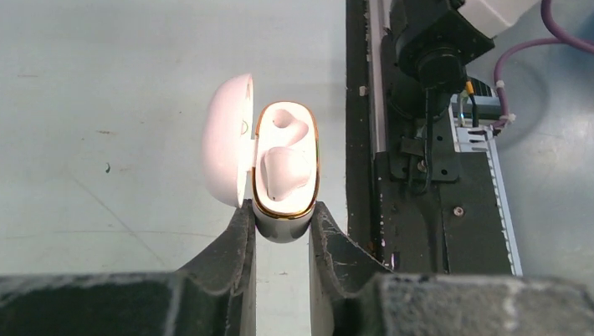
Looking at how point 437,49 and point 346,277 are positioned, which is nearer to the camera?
point 346,277

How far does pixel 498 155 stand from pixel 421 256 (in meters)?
0.147

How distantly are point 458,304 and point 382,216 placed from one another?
1.082 feet

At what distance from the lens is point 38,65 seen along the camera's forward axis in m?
0.441

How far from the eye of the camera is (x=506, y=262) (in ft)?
1.086

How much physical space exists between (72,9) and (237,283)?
568 millimetres

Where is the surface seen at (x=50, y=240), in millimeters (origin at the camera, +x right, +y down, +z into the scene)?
(-238, 70, 343)

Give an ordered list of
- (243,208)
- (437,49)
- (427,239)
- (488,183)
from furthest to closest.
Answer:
(488,183) → (427,239) → (437,49) → (243,208)

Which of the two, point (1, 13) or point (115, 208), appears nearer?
point (115, 208)

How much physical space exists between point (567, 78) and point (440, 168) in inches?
8.86

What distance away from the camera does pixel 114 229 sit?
34.9 centimetres

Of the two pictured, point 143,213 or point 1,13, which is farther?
point 1,13

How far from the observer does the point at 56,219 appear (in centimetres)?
35.3

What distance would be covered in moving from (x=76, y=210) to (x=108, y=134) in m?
0.089

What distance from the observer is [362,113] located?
424 millimetres

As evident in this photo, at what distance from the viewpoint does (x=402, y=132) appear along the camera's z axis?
0.388 m

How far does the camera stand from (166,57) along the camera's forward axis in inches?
17.60

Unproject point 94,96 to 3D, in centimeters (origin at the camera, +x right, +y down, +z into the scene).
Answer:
(-23.9, -8.5, 42.0)

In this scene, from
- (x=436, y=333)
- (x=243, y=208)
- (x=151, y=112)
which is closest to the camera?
(x=436, y=333)

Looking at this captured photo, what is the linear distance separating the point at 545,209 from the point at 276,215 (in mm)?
355

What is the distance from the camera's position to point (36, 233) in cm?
34.6

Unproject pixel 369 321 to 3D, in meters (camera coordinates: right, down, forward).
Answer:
(0.008, 0.016, 0.039)

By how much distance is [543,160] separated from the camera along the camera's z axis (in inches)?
15.14
